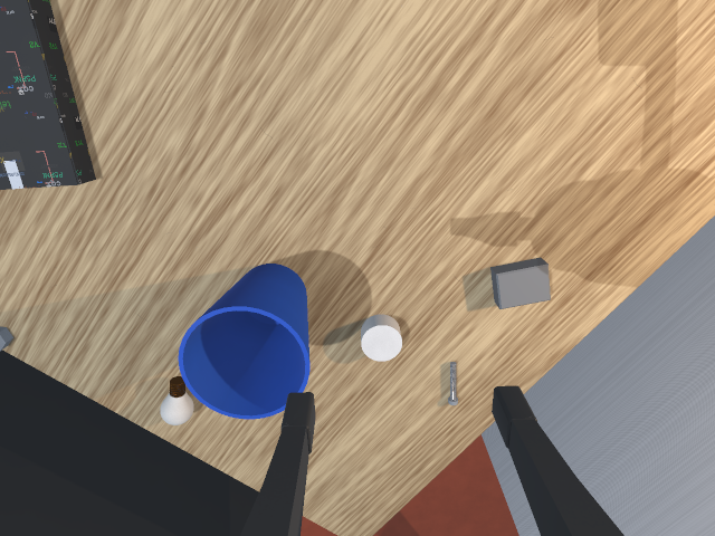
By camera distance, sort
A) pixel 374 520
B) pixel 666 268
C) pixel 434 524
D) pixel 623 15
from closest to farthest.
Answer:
pixel 623 15 < pixel 374 520 < pixel 666 268 < pixel 434 524

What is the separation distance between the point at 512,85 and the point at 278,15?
180 millimetres

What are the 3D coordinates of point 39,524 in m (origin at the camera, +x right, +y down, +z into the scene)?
(-0.408, 0.329, 0.590)

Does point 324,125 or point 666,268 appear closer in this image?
point 324,125

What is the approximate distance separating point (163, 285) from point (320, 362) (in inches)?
6.14

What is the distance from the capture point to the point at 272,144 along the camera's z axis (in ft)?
1.185

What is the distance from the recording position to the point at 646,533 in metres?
0.623

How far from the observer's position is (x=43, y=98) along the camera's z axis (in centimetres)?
32.5

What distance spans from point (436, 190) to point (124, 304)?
29.0cm

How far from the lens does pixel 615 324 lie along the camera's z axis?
89.0cm

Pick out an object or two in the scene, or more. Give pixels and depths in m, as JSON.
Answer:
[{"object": "block", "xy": [521, 283], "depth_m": 0.384}, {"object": "bulb", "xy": [177, 403], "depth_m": 0.418}, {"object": "bolt", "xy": [453, 396], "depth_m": 0.437}, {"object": "cup", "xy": [250, 345], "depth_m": 0.379}, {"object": "cap", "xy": [381, 337], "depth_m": 0.398}]

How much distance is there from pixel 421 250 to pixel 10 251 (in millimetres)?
350

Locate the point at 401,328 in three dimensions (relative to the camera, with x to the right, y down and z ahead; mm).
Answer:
(40, 56, 419)

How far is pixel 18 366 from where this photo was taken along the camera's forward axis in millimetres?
741

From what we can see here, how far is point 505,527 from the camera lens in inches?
55.11

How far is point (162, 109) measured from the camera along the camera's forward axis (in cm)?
35.2

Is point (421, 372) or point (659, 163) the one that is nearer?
point (659, 163)

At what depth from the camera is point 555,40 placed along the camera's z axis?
0.337m
